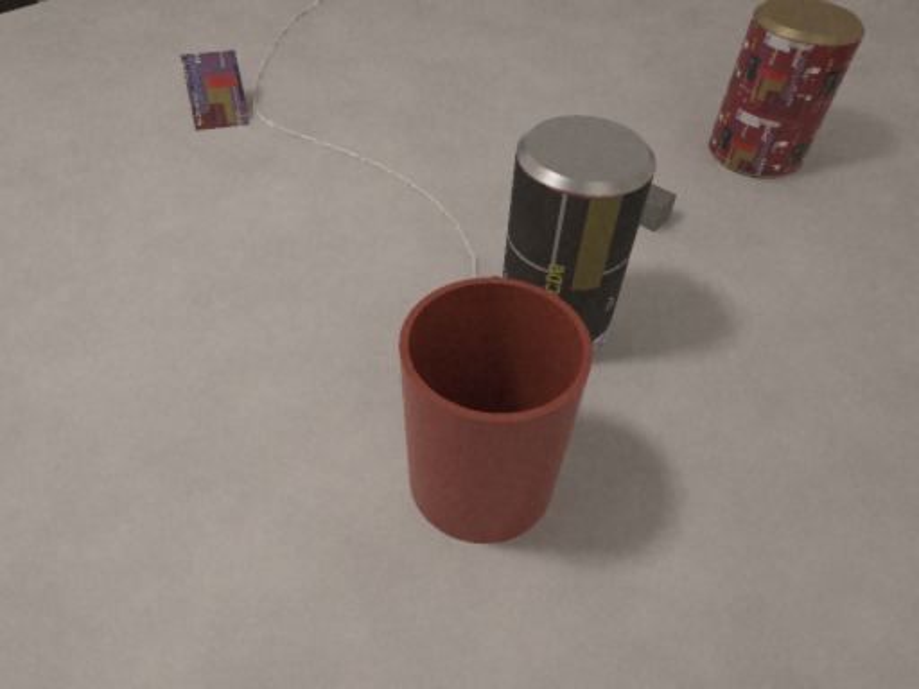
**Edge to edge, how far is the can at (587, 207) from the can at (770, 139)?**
about 19.9 cm

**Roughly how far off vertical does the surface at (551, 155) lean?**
about 90 degrees

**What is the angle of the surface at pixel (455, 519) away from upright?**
about 1 degree

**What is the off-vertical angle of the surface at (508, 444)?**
about 1 degree

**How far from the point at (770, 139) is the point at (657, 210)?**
about 11.6 cm

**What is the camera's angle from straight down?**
about 42 degrees

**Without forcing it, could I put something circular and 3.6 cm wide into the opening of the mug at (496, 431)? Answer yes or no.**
yes

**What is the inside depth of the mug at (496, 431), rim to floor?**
about 9.0 cm

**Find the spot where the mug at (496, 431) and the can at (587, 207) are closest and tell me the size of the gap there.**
about 2.2 cm

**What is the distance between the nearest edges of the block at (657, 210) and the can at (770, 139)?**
about 8.7 cm

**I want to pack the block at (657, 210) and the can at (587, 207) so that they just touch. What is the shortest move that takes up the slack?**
about 9.1 cm

